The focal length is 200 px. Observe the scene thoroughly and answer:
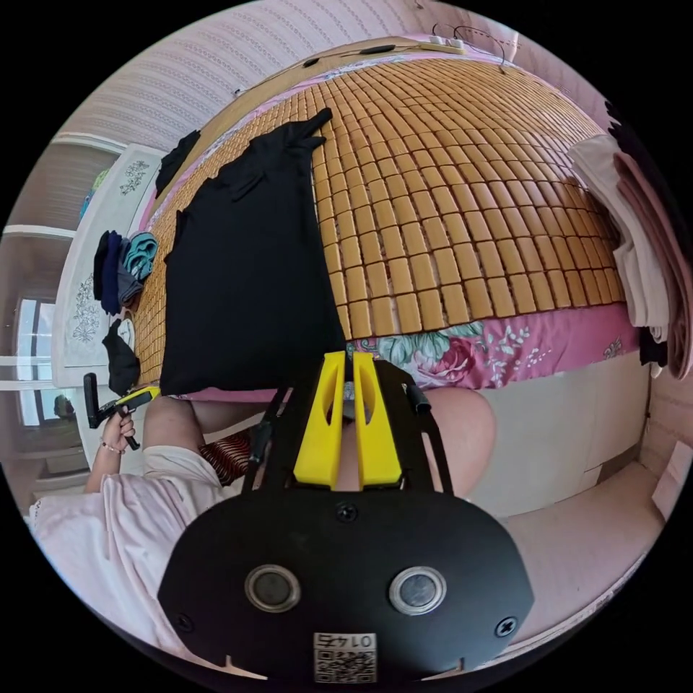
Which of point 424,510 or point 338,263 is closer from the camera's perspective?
point 424,510

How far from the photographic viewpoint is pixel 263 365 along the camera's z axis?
29.5 cm

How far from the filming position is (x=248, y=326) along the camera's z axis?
0.972 feet

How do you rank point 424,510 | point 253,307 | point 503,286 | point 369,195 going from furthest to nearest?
point 253,307
point 369,195
point 503,286
point 424,510

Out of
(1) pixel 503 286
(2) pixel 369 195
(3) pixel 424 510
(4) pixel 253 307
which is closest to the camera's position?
(3) pixel 424 510

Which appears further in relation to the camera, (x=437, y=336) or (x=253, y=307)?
(x=253, y=307)

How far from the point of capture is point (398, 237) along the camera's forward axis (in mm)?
213

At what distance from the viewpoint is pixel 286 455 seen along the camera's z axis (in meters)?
0.063

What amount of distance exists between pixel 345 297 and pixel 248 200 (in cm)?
32.0

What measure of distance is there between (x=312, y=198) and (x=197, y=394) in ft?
1.602

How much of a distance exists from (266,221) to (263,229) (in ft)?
0.056

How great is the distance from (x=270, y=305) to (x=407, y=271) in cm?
19.4

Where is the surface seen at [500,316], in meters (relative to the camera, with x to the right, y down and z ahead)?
(0.159, -0.039, 0.174)

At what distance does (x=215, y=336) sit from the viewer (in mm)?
332

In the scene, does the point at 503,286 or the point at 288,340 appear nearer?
the point at 503,286

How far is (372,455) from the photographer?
64 mm

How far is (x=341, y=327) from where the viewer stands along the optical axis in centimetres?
23.8

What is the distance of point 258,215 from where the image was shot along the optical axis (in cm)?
29.6

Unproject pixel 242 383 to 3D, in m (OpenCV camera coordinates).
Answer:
(-0.184, 0.052, 0.325)

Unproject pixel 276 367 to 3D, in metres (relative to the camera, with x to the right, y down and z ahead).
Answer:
(-0.106, 0.020, 0.287)

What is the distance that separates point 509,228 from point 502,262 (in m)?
0.049

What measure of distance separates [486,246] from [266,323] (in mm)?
303

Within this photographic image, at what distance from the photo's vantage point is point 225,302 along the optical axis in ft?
1.048
